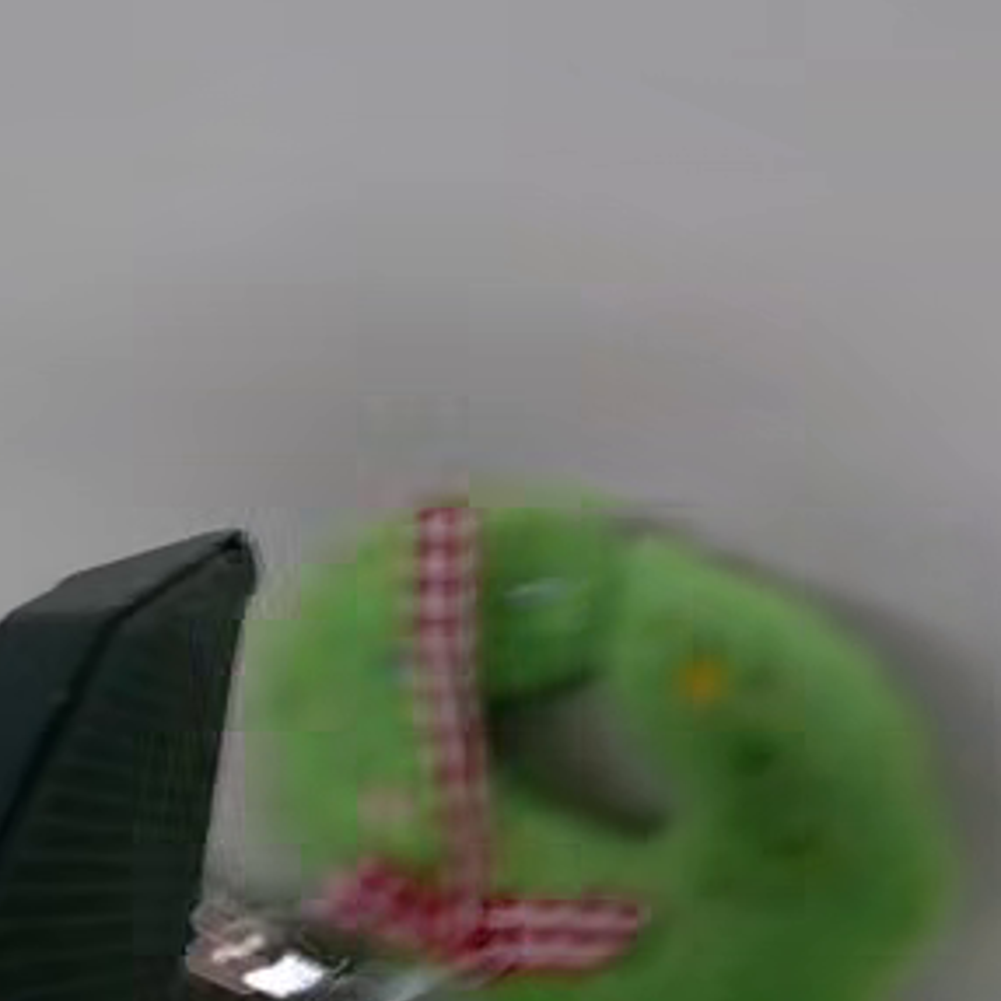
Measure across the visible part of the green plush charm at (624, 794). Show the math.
Physical size ≈ 8.3 cm
Edges: (275, 620), (917, 941)
Size in pixels = √((917 − 275)² + (941 − 620)²) = 718 px
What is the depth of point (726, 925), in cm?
14.6
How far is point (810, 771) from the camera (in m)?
0.15
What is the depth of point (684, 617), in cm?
16.0
